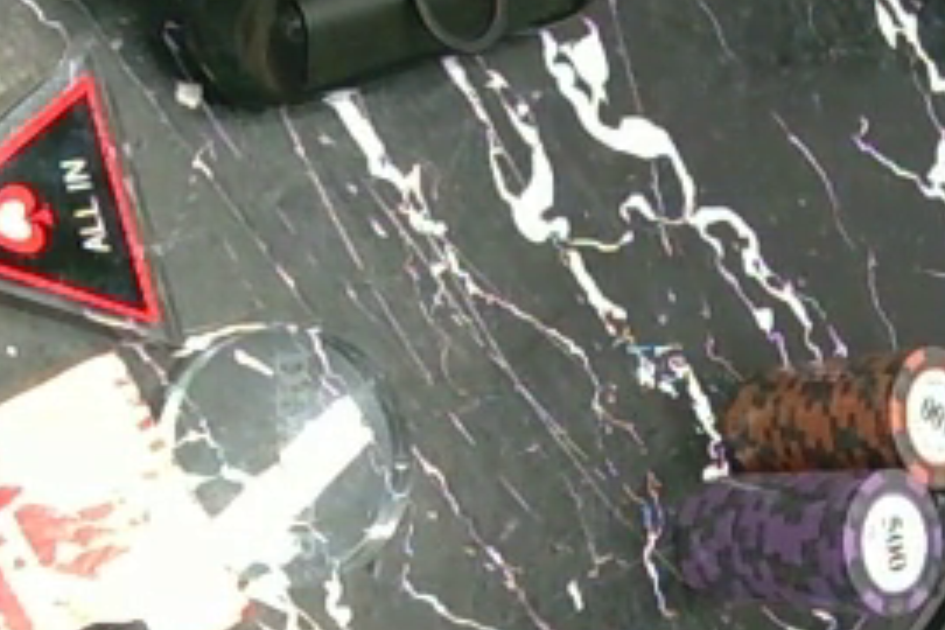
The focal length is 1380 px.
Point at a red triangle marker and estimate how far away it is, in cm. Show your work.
Location: (33, 218)
Edges: (13, 295), (78, 63)
Span in the image = √((78 - 13)² + (295 - 63)²) = 241 px
True span ≈ 5.5 cm
Depth = focal length × true span / span in the image = 1380 × 5.5 / 241 = 31.5 cm
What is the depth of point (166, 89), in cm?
31.9
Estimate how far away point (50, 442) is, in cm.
28.0
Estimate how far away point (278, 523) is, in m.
0.33
